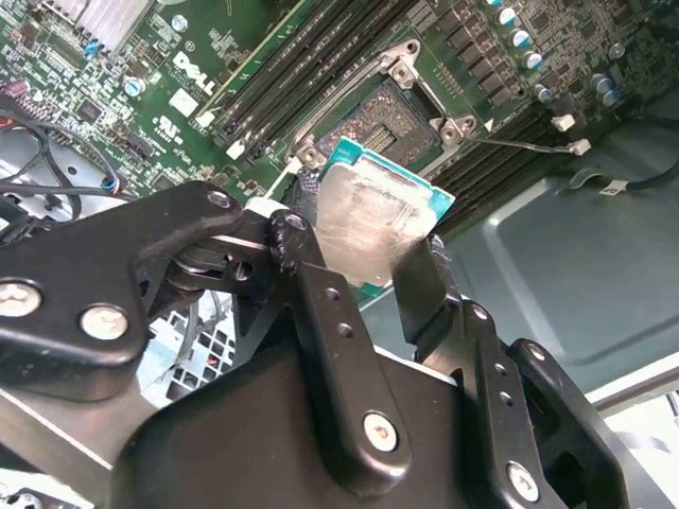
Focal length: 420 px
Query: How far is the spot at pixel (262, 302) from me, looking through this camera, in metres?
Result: 0.111
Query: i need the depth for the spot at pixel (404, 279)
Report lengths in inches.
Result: 5.9
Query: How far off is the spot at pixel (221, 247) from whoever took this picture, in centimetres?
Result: 10.2
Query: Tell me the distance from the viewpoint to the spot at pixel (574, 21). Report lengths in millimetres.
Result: 219
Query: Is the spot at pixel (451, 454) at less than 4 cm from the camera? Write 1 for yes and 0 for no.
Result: 0
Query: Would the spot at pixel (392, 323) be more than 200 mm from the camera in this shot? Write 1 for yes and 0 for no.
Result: 1
